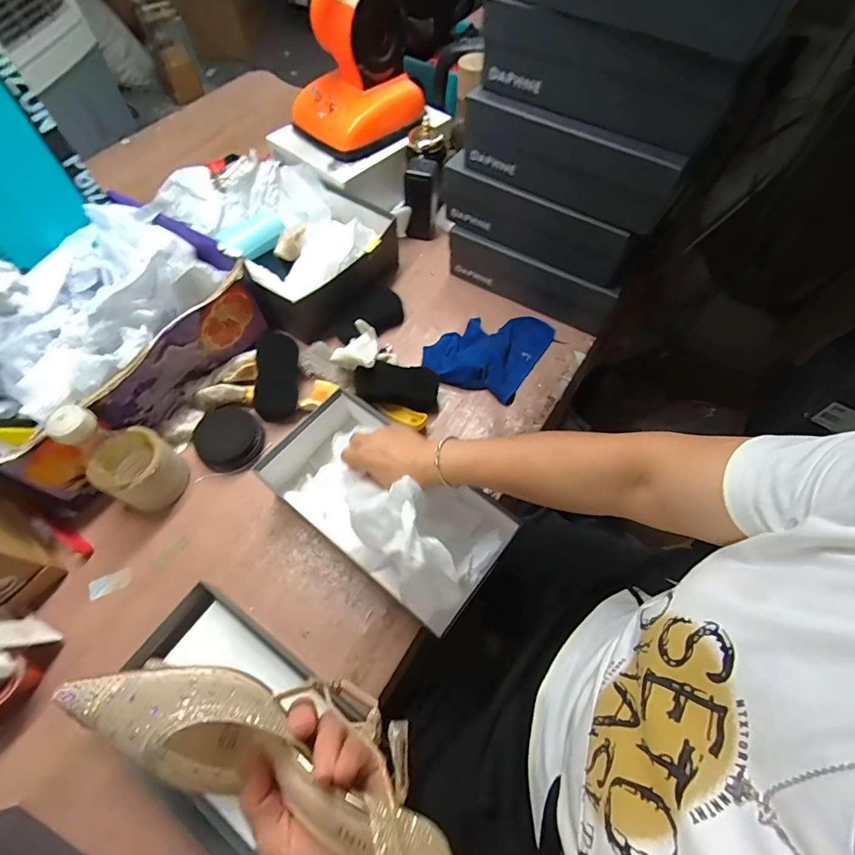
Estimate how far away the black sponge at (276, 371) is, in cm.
67.0
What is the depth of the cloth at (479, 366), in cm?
72.8
